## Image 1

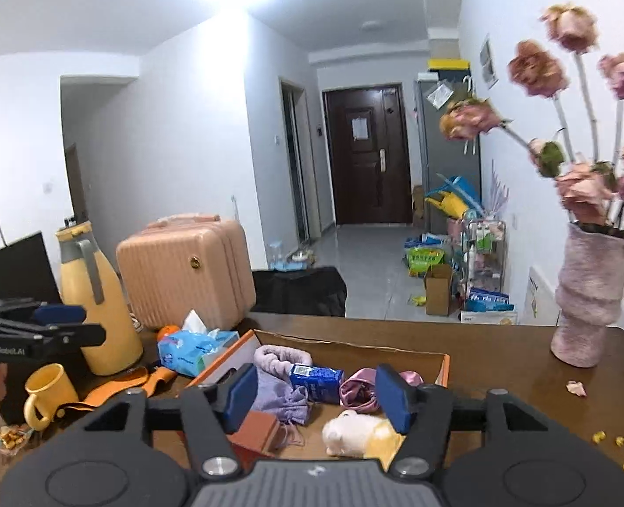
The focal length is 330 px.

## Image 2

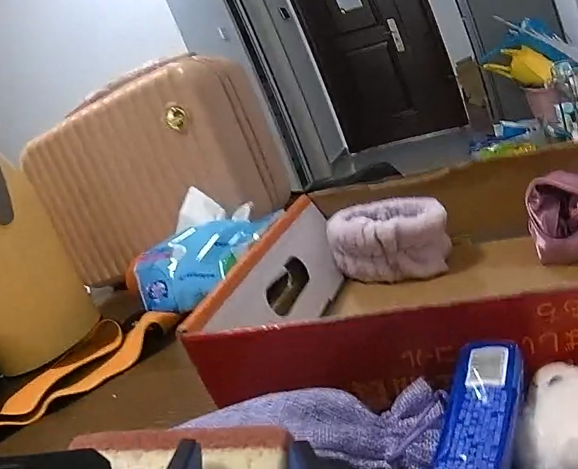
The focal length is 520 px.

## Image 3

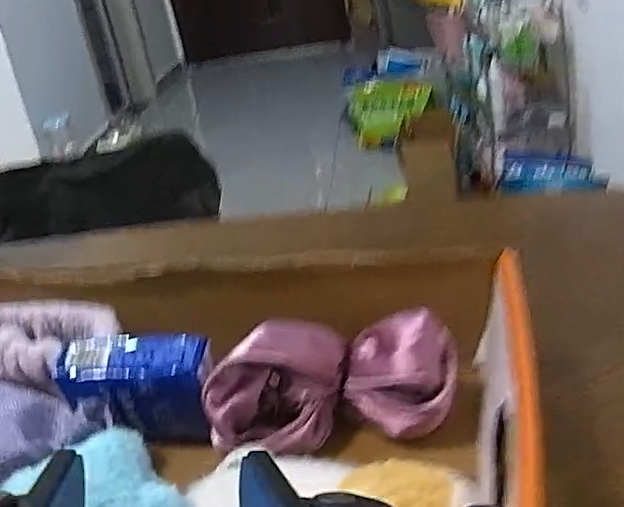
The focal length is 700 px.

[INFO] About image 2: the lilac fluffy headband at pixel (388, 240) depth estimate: 38.1 centimetres.
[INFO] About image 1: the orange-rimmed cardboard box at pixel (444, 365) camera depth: 38.6 centimetres.
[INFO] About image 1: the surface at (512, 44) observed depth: 114.0 centimetres.
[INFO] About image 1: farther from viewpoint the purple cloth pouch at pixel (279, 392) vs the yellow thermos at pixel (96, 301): The yellow thermos.
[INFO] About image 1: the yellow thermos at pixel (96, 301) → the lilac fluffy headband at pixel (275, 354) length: 36.3 centimetres.
